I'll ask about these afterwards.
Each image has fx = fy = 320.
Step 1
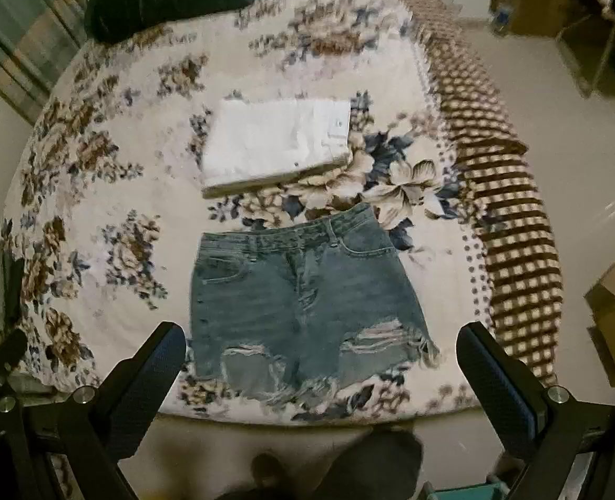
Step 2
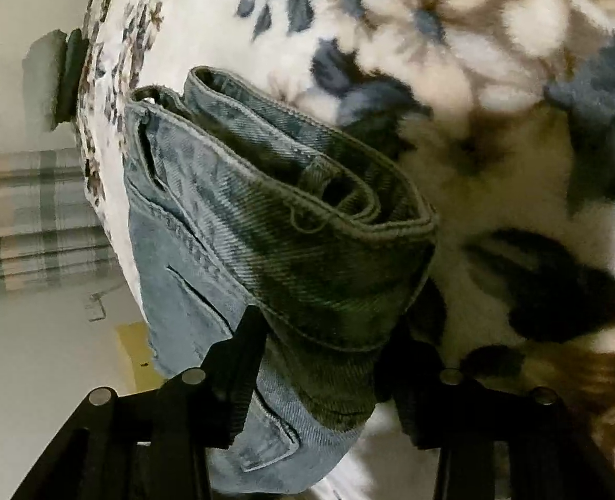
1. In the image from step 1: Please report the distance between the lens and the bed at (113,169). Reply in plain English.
Relative to the camera, the bed at (113,169) sits at a depth of 0.843 m.
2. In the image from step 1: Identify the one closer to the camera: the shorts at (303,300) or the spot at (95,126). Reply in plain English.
Checking the shorts at (303,300) against the spot at (95,126), the one with less depth is the shorts at (303,300).
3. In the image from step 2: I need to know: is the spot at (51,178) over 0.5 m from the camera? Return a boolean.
True
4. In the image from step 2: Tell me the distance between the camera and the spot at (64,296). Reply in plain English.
The camera sees the spot at (64,296) at a depth of 1.318 m.
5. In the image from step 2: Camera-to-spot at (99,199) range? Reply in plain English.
The distance between the lens and the spot at (99,199) is 0.589 m.
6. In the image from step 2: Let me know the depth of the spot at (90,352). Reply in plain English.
The camera depth at the spot at (90,352) is 1.226 m.
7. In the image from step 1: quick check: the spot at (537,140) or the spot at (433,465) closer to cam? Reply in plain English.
Between the spot at (537,140) and the spot at (433,465), the lens is nearest to the spot at (433,465).
